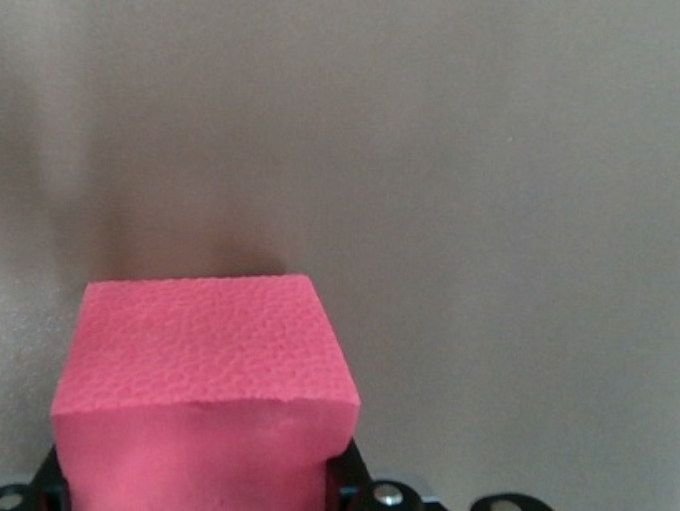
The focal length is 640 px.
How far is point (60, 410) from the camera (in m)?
0.113
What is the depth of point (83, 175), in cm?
16.2
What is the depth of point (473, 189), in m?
0.182
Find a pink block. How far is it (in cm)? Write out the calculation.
Position in the image: (204, 405)
Endpoints: (55, 436), (350, 436)
Size in pixels = 350 − 55 = 295 px
Real size ≈ 5.5 cm
Depth = focal length × real size / size in pixels = 640 × 5.5 / 295 = 11.9 cm
